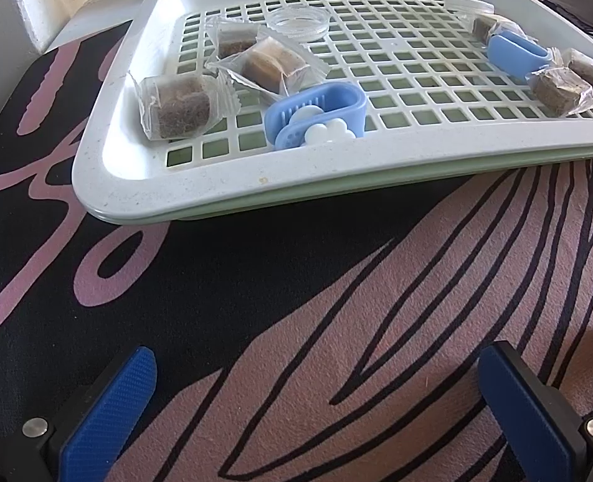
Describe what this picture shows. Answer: A gripper's two blue-padded fingers are in front of a tray holding small wrapped pieces and blue plastic items, on a patterned surface.
Along the optical axis, what's the offset from the blue clip at pixel (322,116) to the spot at pixel (580,117), in centimeters? A rough figure will do. Don't use digits. Answer: Three centimetres
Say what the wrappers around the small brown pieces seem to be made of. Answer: They seem to be made of clear plastic film.
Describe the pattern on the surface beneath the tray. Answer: Pink shapes and curving lines on black
